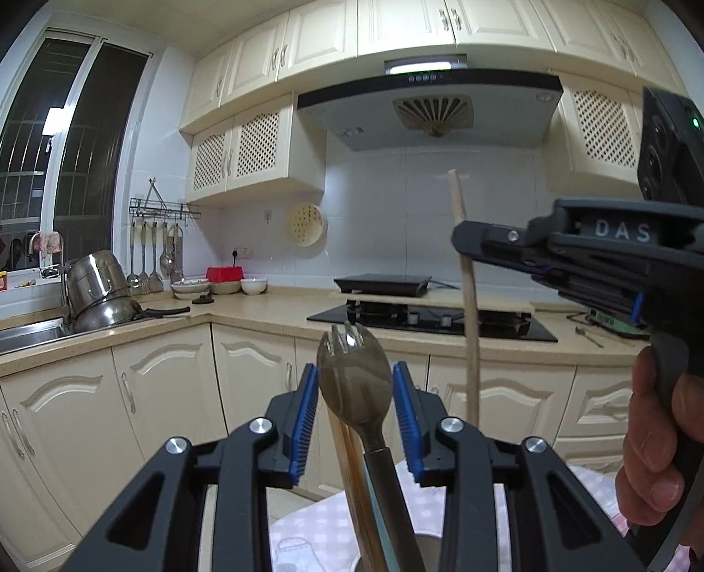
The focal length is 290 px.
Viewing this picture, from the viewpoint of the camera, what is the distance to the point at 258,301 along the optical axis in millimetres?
1296

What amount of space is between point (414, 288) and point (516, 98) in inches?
28.46

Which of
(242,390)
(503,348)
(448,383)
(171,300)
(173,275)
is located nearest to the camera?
(503,348)

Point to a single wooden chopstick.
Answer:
(467, 315)

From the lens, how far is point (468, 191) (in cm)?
113.2

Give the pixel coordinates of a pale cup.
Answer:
(358, 571)

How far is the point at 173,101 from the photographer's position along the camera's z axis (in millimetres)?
1165

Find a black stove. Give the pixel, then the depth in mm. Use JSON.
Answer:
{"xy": [435, 319], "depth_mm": 819}

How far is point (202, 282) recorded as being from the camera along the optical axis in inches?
54.19

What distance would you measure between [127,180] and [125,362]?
3.244ft

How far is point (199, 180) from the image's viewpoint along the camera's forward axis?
1.35 metres

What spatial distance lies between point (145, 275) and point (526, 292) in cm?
183.0

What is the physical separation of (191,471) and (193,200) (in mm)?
1668

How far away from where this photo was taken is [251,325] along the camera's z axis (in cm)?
91.0

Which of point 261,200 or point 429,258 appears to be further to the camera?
point 261,200

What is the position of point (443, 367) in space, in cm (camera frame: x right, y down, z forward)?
(23.3, 20.6, 67.7)

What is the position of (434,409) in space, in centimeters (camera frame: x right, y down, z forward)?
(2.8, 4.2, 8.7)

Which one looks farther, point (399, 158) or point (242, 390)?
point (399, 158)

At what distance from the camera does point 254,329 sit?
90.6cm

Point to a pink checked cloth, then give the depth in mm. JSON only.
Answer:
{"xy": [305, 537], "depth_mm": 212}

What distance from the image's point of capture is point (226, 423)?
41.71 inches

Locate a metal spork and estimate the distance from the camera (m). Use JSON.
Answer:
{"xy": [354, 389], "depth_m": 0.112}
